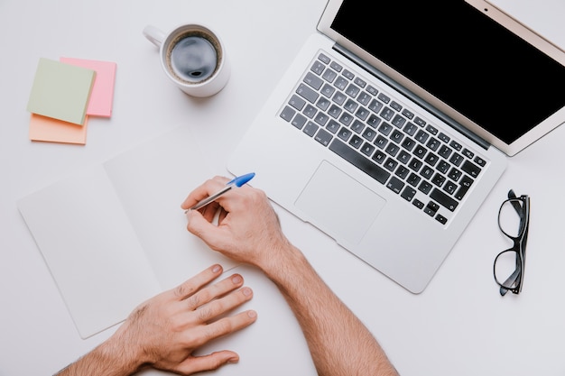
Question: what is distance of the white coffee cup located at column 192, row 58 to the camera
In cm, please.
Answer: 74.2 centimetres

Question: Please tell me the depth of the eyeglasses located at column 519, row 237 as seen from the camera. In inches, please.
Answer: 30.7 inches

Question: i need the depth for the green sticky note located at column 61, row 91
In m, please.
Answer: 0.770 metres

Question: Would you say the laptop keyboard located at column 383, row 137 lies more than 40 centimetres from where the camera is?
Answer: yes

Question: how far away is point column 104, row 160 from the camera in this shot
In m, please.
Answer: 0.778 metres

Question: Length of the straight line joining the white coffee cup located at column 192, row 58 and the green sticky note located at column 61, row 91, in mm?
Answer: 186 millimetres

